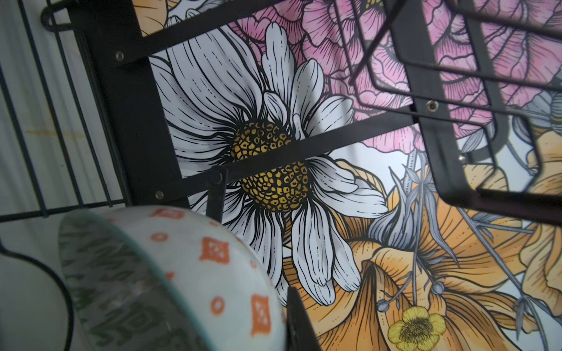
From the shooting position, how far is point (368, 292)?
0.765 feet

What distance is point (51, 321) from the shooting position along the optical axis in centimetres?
9.2

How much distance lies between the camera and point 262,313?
56 millimetres

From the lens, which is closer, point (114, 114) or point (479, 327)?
point (114, 114)

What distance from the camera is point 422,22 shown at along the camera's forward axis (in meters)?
0.12

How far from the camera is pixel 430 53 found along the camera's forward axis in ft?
0.38

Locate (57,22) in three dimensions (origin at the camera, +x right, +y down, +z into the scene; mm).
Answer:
(-152, -108, 138)

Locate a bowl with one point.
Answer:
(170, 273)

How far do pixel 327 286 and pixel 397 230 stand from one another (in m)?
0.10

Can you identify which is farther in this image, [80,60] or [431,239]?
[431,239]

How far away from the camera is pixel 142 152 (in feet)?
0.47

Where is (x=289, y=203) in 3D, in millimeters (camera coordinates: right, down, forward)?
(16, 19, 225)

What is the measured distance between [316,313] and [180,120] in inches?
10.52

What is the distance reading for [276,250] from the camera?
0.768 ft

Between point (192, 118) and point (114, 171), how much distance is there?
9.9 cm

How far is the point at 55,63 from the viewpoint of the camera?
0.13 metres

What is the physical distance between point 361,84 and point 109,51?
0.22m

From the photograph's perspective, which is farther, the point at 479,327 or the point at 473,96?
the point at 479,327
